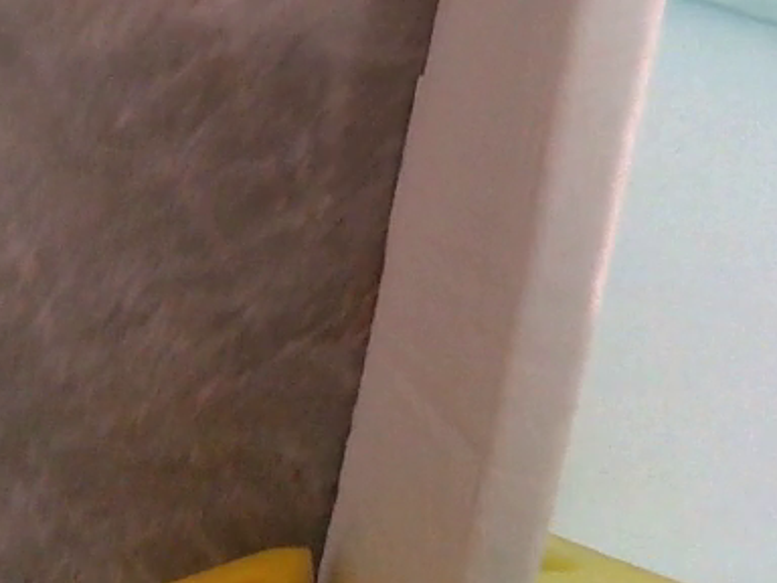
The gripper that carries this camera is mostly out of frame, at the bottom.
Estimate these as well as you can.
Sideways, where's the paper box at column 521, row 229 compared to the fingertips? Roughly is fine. right: 1 centimetre
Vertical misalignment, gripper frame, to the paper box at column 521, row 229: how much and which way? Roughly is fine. up: 5 centimetres
